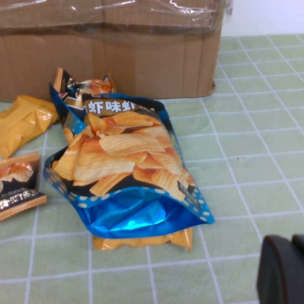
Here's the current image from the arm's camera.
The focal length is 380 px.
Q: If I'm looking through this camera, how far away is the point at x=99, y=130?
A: 350 mm
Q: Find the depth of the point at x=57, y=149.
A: 419 mm
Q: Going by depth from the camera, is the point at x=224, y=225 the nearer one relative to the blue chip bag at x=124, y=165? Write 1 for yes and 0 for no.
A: 0
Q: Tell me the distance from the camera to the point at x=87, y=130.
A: 351 mm
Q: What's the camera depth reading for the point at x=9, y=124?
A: 418 mm
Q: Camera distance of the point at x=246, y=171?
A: 401 mm
